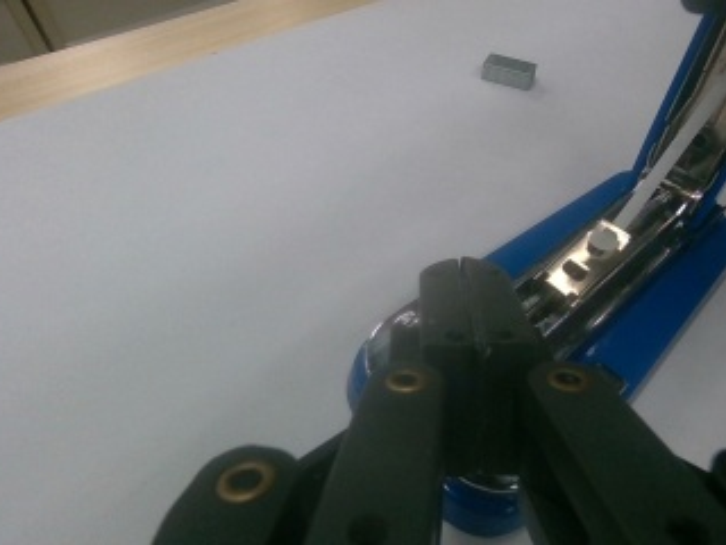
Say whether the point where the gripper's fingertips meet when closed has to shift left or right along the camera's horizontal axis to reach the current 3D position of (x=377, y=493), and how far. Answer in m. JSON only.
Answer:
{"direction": "left", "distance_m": 0.019}

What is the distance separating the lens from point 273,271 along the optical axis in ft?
0.528

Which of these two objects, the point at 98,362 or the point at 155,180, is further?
the point at 155,180

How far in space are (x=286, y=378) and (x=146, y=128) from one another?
137mm

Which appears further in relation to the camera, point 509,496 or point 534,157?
point 534,157

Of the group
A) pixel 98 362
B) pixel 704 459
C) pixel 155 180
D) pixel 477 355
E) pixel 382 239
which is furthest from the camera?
pixel 155 180

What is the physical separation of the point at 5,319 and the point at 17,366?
1.9cm

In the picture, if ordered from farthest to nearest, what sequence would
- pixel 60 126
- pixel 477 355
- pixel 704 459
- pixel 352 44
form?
pixel 352 44 > pixel 60 126 > pixel 704 459 > pixel 477 355

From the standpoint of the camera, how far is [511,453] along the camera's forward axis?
7.6 cm

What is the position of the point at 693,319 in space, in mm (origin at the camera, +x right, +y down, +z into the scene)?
(100, 14, 139)

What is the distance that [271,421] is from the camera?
129 millimetres

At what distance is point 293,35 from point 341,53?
3.3 centimetres

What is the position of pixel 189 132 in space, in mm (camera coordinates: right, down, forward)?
(-71, -58, 211)

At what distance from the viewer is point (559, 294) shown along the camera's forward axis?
10.0 cm

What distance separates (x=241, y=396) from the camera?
0.134 metres

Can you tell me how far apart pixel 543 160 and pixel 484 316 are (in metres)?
0.133

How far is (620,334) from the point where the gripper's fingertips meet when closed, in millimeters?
51

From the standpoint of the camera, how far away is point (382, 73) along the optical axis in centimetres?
23.9

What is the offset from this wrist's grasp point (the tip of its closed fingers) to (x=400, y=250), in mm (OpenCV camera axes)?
(-8, -15, 53)

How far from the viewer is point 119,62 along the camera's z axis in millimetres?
297

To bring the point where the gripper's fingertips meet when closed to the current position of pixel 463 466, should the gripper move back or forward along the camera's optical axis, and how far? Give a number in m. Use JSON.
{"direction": "back", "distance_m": 0.033}

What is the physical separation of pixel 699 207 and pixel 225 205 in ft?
0.508

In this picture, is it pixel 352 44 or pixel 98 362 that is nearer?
pixel 98 362

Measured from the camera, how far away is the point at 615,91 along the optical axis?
0.737 ft

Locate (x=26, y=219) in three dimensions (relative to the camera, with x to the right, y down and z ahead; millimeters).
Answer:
(-116, -18, 181)

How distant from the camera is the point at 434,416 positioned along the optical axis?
2.49 inches

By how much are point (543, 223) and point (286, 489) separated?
0.125 metres
